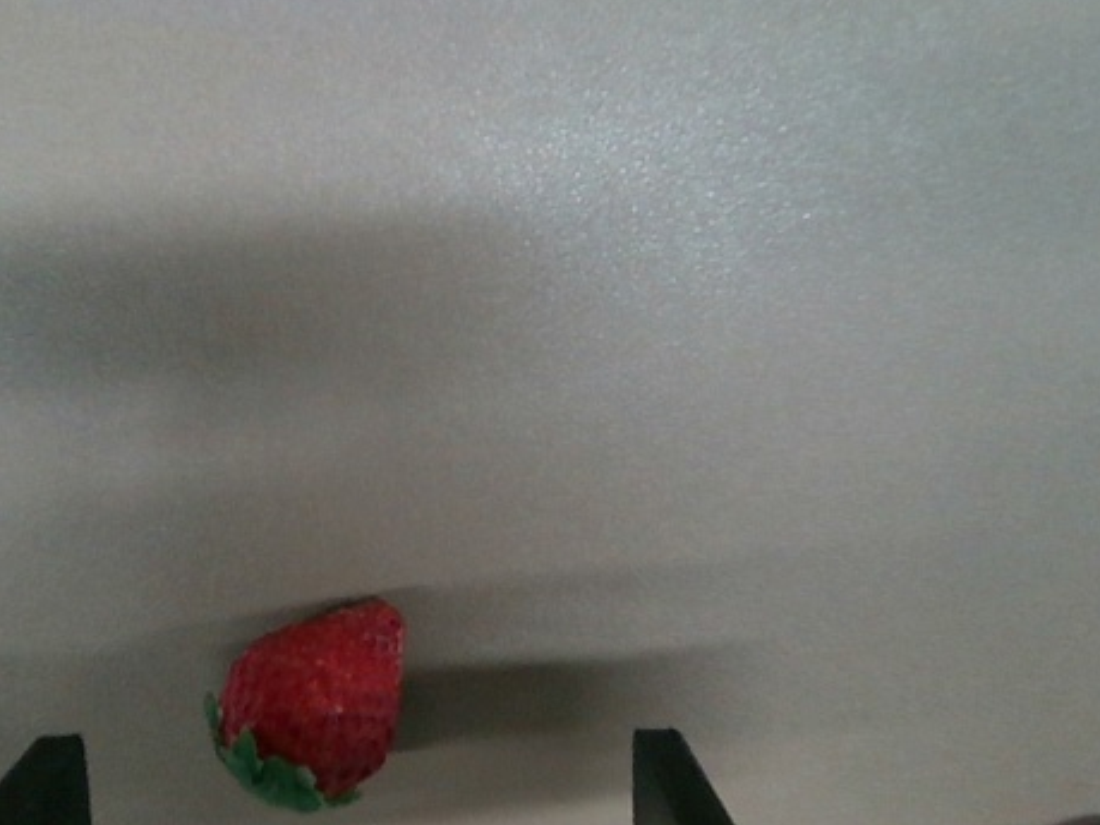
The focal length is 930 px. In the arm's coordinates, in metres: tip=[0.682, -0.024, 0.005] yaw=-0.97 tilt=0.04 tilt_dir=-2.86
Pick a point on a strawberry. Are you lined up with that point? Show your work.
Strawberry: pixel (312, 701)
Going straight down, the gripper lands at: (362, 746)
Error right in the picture ≈ -0.008 m
Error up in the picture ≈ 0.011 m
Picture right, in the arm's axes = (cos(yaw), sin(yaw)) = (cos(-0.97), sin(-0.97)) = (0.565, -0.825)
Picture up, in the arm's axes = (-sin(yaw), cos(yaw)) = (0.825, 0.565)
Move = error right × picture right + error up × picture up = -0.008 × (0.565, -0.825) + 0.011 × (0.825, 0.565) = (0.005, 0.013) m
New position = tip + move = (0.682, -0.024) + (0.005, 0.013) = (0.687, -0.011) m
Distance to move = √(0.005² + 0.013²) = 0.014 m
Lined up (within 0.02 m)? 0.014 < 0.02, so yes
